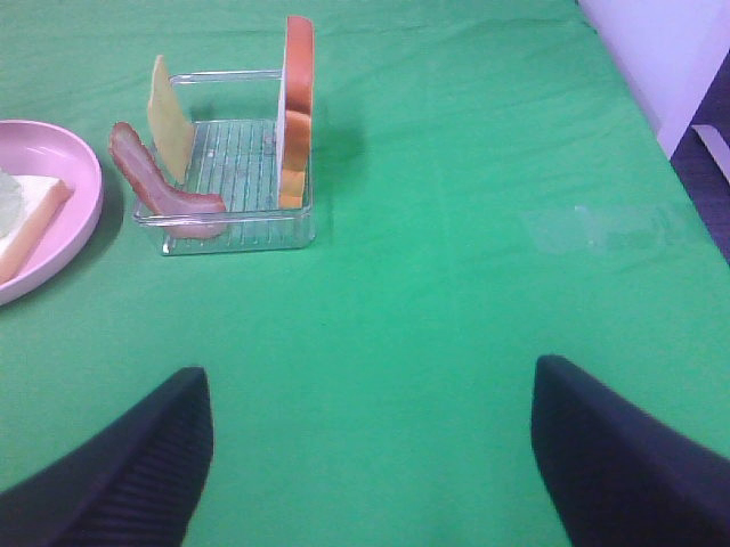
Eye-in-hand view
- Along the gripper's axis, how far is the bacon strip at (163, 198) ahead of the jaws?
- 343 mm.
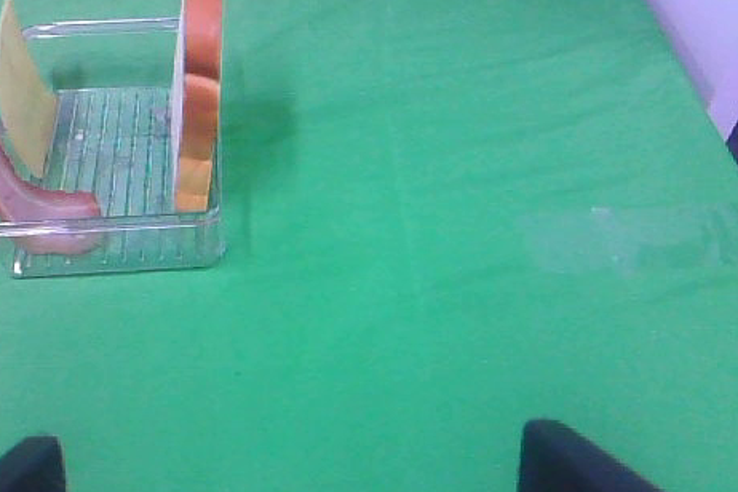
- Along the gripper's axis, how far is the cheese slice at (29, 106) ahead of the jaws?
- 421 mm.
